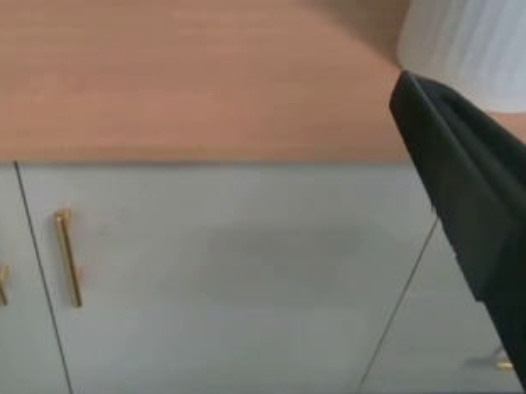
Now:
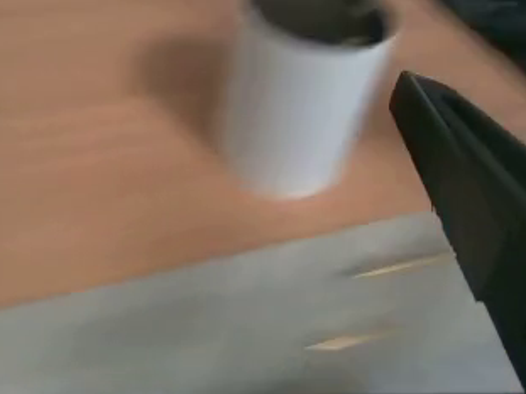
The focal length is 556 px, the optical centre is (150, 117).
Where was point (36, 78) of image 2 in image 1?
out of view
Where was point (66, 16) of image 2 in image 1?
out of view
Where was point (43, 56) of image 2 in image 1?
out of view
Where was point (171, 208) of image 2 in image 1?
[343, 94]
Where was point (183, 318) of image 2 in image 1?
[341, 251]
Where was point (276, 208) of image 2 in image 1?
hidden
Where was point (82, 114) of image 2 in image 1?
[249, 15]
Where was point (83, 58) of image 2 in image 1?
out of view
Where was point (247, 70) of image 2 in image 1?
out of view
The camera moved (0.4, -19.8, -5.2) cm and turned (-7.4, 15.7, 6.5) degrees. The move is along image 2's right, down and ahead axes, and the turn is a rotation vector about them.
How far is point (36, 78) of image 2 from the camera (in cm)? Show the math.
Same point in image 1: out of view, so can't triangulate
Depth ≈ 71.5 cm
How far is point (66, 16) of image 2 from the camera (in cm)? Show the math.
Same point in image 1: out of view, so can't triangulate
Depth ≈ 82.3 cm
